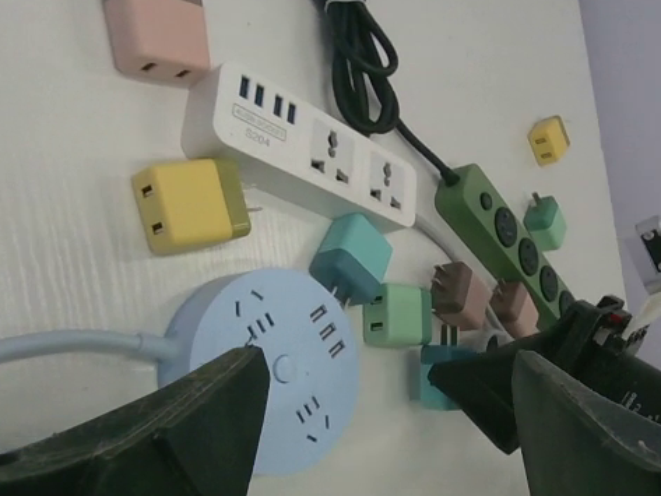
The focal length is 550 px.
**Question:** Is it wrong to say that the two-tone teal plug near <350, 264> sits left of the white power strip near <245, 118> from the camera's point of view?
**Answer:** yes

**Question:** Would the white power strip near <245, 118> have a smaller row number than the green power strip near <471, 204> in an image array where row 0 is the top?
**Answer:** yes

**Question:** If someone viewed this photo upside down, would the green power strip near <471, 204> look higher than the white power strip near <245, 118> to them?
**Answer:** yes

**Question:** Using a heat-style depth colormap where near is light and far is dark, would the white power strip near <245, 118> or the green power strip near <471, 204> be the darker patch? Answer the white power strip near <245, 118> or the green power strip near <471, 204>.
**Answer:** the green power strip

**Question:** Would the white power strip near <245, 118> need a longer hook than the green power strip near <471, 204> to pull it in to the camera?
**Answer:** no

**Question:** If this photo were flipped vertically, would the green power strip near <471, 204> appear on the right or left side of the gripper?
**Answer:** right

